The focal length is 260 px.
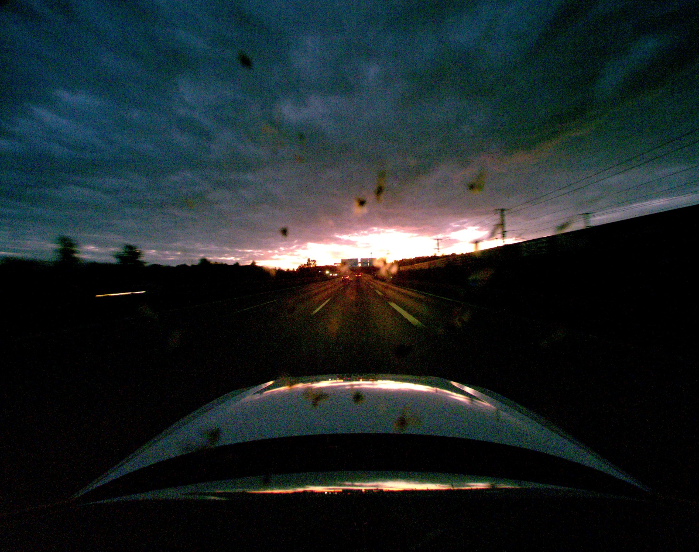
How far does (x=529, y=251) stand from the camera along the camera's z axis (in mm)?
32355

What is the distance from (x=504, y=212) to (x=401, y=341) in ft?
190

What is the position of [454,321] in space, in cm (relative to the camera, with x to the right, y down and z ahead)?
(312, 146, 812)

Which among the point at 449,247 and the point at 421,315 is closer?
the point at 421,315

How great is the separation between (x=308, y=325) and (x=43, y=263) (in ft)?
147

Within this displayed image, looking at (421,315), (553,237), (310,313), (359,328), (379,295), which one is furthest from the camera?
(553,237)

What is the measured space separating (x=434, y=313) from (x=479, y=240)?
713 cm

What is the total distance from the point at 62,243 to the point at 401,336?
5247 centimetres

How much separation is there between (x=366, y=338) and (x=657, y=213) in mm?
25052

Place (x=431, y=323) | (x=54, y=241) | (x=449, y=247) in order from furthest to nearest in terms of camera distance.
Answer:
(x=54, y=241) → (x=449, y=247) → (x=431, y=323)

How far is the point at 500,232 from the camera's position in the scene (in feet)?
178

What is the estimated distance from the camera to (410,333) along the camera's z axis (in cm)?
665

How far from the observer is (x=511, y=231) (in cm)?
5443

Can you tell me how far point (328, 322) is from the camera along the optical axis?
8410 mm

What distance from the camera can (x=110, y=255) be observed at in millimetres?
42892

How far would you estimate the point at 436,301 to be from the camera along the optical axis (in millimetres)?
14318

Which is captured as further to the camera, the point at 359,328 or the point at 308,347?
the point at 359,328

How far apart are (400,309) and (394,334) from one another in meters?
4.78

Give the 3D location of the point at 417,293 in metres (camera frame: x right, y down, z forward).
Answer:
(4.77, 1.46, 19.95)

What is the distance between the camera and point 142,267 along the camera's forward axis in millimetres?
44814

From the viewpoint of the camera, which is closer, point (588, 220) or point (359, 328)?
point (359, 328)

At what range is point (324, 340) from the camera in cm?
608

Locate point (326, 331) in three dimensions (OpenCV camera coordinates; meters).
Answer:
(-0.75, 1.53, 7.02)
